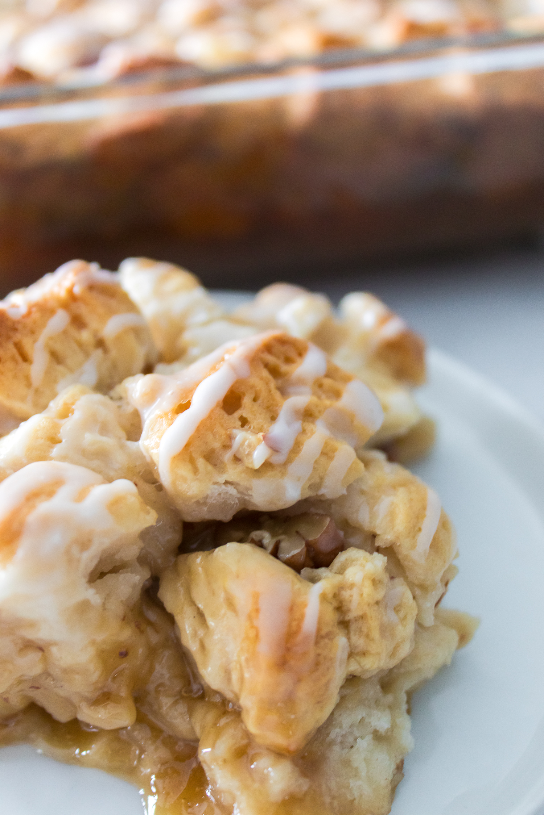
Query: Is the baked biscuit dough chunk near (253, 427) more distant from the camera than 40 cm? Yes or no?
Result: No.
Query: From where this photo was taken, how far away is the point at (253, 356) in centimetres? Roughly is fine.
Result: 20 cm.
Query: Depth of the point at (220, 460) from the viewer in centimetres? Roughly is fine.
Result: 19 cm.
Query: Looking at this photo, what's the depth of the point at (210, 443) in centimetres? Roughly is fine.
Result: 19 cm.
Query: What's the range from the camera to the point at (15, 567) in centimetres? Roughly is fine.
Result: 17 cm.
Query: How far would I have to move to get from the point at (253, 356) to the point at (210, 443) in a straight line in centimetres? Roughly is fine.
Result: 2 cm.
Query: how far is the point at (15, 567) from the baked biscuit dough chunk near (253, 427) in real life
In centimetres, please. Roughly is fine.
Result: 4 cm.
